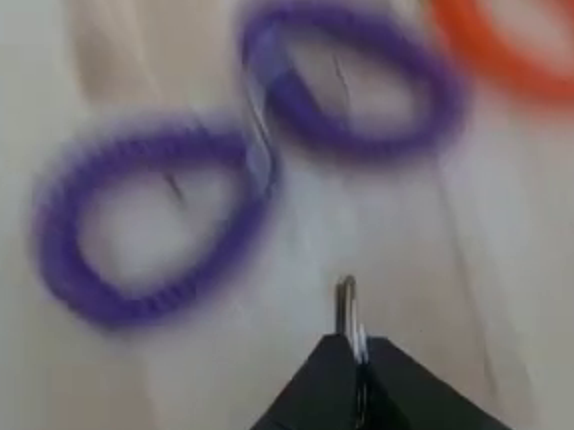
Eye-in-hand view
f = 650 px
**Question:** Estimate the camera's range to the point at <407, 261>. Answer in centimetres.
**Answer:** The camera is 15.3 cm from the point at <407, 261>.

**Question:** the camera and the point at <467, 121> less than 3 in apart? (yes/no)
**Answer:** no

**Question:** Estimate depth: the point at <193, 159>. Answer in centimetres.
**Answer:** About 14.8 cm from the camera.

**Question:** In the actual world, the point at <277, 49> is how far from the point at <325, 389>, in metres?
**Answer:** About 0.093 m apart.

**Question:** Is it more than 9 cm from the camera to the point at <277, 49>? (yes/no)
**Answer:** yes

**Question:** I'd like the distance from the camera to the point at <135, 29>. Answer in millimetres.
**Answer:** 156 mm.

